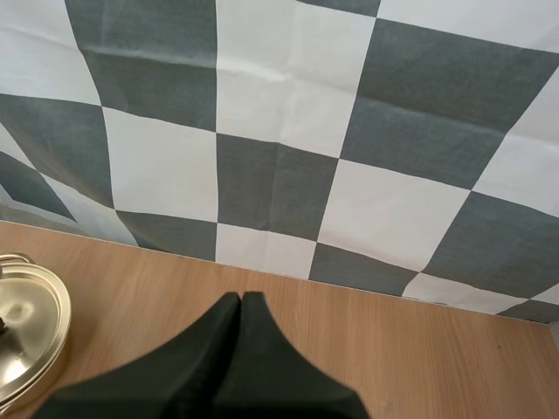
Question: quick check: pixel (472, 163) or pixel (455, 62) closer to cam?
Answer: Pixel (455, 62)

